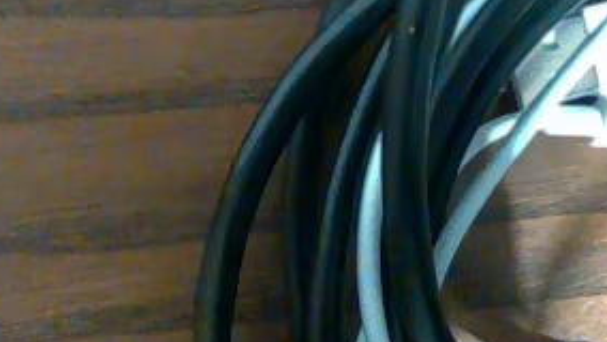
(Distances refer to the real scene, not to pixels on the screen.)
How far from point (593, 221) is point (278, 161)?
0.171ft

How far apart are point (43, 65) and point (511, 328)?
0.250 feet

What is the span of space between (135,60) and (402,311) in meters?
0.046

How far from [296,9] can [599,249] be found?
0.203ft

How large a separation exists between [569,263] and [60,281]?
7.4 centimetres

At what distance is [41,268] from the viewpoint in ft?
0.304

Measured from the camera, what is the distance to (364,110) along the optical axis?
0.287 ft

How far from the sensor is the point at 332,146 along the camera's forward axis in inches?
3.71

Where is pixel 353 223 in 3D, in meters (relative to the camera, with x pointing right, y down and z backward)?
(0.007, 0.007, -0.091)

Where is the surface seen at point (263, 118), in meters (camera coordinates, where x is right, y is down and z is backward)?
(-0.005, -0.007, -0.091)

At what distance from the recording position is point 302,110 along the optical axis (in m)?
0.090

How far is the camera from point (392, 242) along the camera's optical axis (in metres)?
0.084

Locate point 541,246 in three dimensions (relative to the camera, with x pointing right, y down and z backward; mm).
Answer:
(38, 12, -106)

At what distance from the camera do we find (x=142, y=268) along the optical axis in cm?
9.5

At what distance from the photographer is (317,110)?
0.093 meters

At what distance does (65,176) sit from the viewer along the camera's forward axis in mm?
92

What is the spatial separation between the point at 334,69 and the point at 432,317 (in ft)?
0.111

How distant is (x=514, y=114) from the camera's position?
0.094 metres
